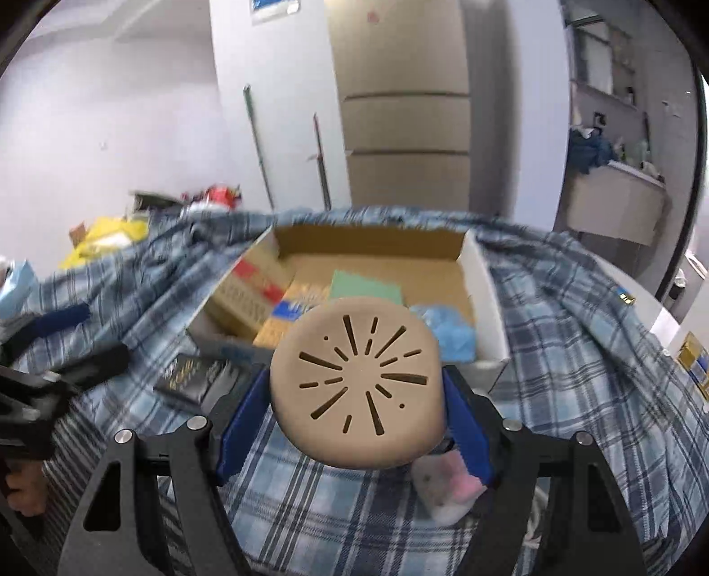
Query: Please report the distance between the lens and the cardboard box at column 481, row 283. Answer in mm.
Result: The cardboard box at column 481, row 283 lies at roughly 229 millimetres from the camera.
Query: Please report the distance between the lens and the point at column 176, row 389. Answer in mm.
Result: The point at column 176, row 389 lies at roughly 169 millimetres from the camera.
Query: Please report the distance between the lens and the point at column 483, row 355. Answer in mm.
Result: The point at column 483, row 355 lies at roughly 192 millimetres from the camera.
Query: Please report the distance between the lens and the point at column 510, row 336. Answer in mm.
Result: The point at column 510, row 336 lies at roughly 214 millimetres from the camera.
